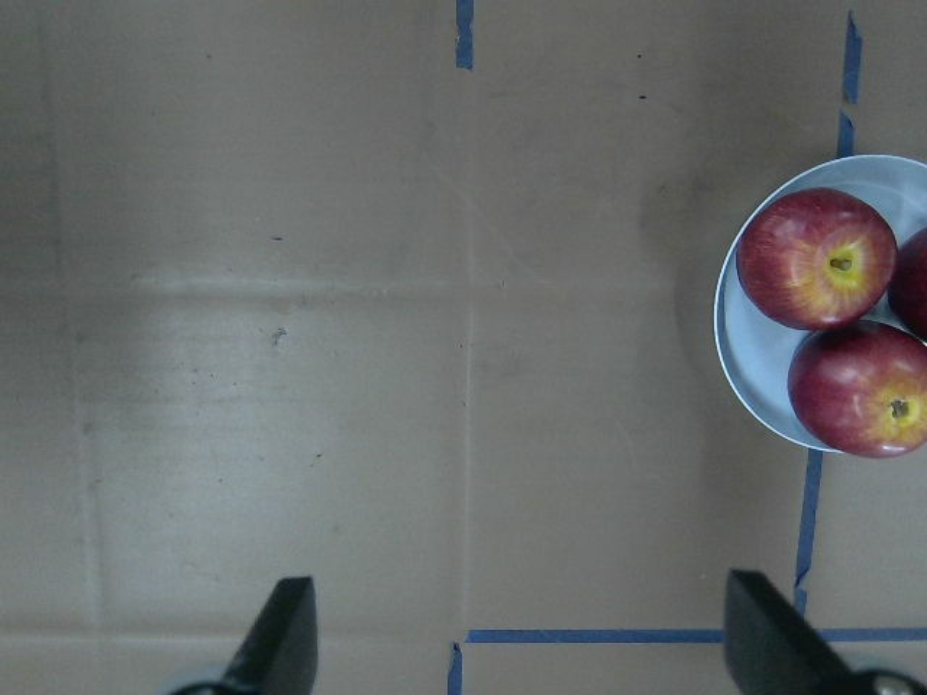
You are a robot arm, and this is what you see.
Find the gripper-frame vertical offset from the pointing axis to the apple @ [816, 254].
You'd move 9.0 cm up.

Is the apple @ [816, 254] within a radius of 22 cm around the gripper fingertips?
No.

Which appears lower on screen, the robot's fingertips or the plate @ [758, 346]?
The robot's fingertips are lower in the photo.

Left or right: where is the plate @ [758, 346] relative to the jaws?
It's right for the plate @ [758, 346].

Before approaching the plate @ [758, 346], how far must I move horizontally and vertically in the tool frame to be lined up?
It's 17.0 cm right and 3.4 cm up in the gripper's frame.

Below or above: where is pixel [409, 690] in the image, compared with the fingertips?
Pixel [409, 690] appears below the fingertips in the image.

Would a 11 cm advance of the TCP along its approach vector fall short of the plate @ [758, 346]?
Yes.

